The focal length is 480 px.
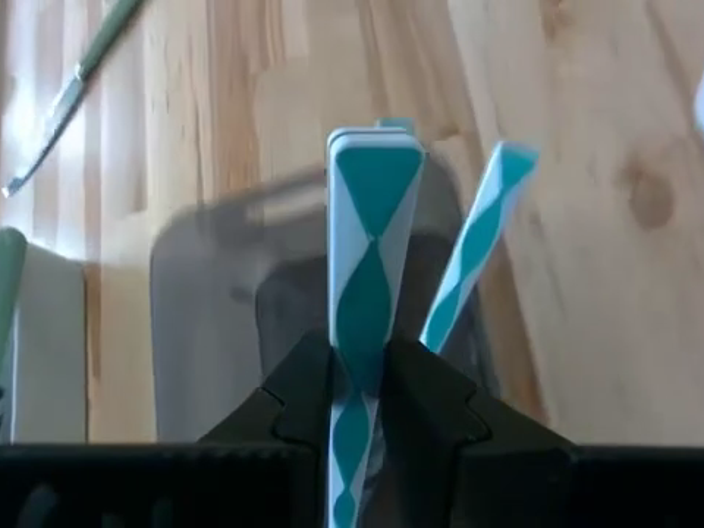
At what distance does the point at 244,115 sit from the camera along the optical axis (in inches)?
12.21

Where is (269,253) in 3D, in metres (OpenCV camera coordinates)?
(-0.050, -0.007, 0.283)

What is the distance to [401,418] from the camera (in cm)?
8.2

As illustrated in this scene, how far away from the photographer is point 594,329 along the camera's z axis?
0.22 m

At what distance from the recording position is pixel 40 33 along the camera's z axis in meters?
0.40

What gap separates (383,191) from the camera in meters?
0.07

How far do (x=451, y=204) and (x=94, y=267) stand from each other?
0.817 feet

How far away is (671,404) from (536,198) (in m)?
0.11

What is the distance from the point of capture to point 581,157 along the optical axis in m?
0.24

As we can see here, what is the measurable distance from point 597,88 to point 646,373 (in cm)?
13.7

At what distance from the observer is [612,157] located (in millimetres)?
234

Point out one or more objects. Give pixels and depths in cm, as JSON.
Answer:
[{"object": "shaft", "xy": [355, 365], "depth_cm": 9.1}, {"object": "pale blue-silver utensil", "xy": [365, 233], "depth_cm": 7.8}]

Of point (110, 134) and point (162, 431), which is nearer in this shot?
point (162, 431)

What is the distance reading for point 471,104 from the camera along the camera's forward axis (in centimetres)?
26.2

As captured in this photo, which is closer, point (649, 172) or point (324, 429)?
point (324, 429)

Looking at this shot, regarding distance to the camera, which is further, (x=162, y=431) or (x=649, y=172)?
(x=162, y=431)

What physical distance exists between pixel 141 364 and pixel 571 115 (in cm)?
28.6

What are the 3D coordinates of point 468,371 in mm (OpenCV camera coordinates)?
(56, 52, 235)
